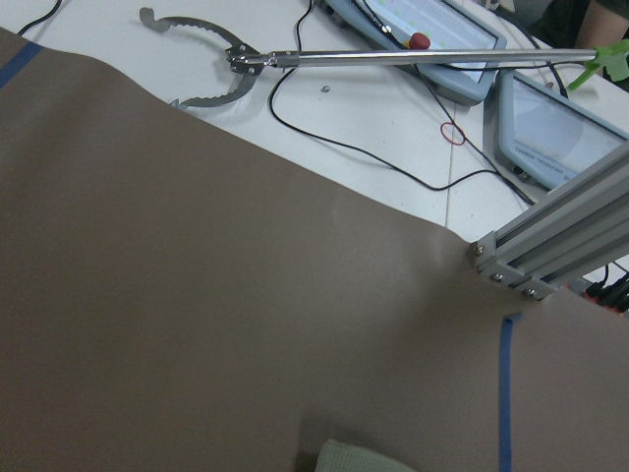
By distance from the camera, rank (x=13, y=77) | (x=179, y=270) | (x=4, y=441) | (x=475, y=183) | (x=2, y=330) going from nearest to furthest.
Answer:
(x=4, y=441), (x=2, y=330), (x=179, y=270), (x=13, y=77), (x=475, y=183)

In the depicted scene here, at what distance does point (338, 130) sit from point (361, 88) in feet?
0.313

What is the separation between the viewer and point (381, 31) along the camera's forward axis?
63.7 cm

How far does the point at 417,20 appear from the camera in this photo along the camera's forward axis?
0.704 m

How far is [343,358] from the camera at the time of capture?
293 mm

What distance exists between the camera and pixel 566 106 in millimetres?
754

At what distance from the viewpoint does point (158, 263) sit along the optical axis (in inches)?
10.91

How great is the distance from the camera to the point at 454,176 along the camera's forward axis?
59.7 cm

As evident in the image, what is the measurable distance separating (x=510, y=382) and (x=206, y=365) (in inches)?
8.69

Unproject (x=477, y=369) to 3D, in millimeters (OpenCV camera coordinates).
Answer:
(117, 94, 329)

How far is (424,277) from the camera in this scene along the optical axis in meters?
0.351

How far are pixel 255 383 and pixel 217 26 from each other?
43.5 centimetres

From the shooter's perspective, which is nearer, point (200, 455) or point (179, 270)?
point (200, 455)

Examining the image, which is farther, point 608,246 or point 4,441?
point 608,246

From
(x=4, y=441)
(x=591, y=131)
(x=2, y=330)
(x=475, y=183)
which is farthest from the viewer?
(x=591, y=131)

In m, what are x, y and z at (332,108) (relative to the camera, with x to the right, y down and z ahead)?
(0.022, -0.162, 0.570)

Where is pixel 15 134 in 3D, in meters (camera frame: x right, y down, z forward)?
(-0.186, -0.065, 0.282)

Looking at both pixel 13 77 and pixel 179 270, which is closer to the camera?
pixel 179 270

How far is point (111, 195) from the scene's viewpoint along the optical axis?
287 mm

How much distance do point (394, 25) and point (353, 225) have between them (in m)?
0.446

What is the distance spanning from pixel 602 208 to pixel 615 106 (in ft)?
2.454

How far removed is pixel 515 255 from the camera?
0.349 m

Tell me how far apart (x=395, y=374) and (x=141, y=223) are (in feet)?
0.624
